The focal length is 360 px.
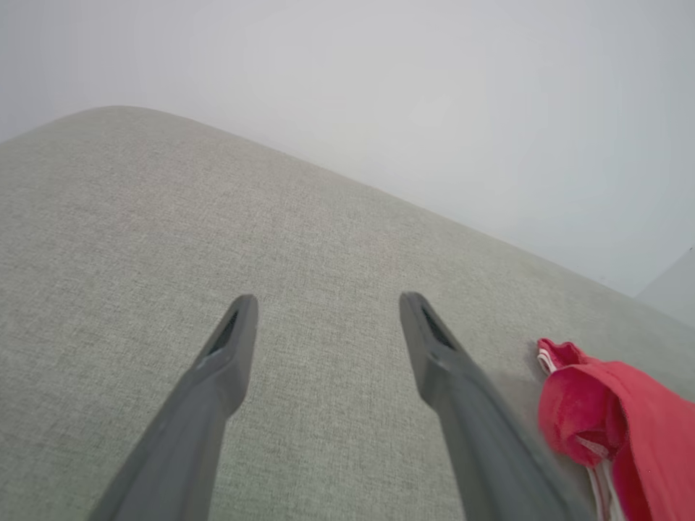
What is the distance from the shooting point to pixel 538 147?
0.614m

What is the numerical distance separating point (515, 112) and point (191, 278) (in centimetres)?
57.2

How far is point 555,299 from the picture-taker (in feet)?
1.292

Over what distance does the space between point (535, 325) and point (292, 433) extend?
0.827ft

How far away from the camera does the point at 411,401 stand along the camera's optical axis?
0.223m

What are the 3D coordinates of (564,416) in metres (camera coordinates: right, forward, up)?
(0.127, 0.215, -0.092)

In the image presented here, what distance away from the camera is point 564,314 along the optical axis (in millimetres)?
376

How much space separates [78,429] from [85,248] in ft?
0.387

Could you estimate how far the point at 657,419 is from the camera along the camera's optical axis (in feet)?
0.629

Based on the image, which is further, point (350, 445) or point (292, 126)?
point (292, 126)

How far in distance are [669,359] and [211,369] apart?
0.513m

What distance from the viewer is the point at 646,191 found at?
0.659 meters

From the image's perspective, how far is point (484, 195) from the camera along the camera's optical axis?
0.671 meters

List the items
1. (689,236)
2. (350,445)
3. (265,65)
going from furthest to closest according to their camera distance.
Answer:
(689,236), (265,65), (350,445)

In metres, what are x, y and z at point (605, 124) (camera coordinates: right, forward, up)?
(0.423, 0.586, 0.224)

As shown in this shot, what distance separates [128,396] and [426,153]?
0.577 meters

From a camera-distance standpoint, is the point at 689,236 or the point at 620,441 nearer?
the point at 620,441

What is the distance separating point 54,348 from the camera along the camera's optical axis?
6.61 inches

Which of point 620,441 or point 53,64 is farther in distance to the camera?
point 53,64

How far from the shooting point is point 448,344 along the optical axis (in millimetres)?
85

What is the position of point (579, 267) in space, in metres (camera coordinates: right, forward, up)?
(0.485, 0.763, -0.014)

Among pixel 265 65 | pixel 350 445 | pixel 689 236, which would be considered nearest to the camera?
pixel 350 445

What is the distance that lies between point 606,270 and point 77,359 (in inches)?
35.79
